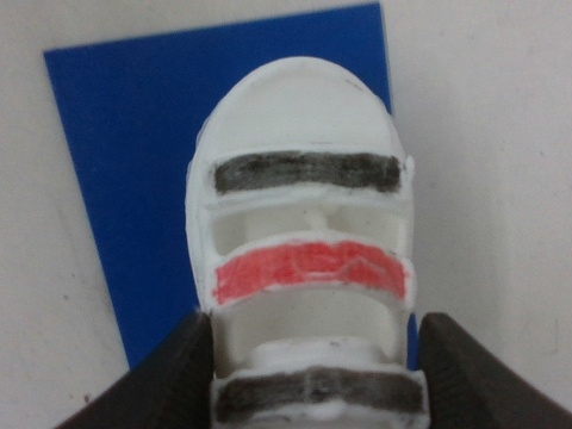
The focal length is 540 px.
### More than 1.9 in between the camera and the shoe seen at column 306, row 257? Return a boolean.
true

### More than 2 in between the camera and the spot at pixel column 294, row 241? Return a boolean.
true

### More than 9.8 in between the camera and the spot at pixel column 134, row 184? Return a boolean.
false

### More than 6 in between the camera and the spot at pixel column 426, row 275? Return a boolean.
true

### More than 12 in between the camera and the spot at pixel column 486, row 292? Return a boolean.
false

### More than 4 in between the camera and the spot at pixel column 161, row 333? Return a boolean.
true

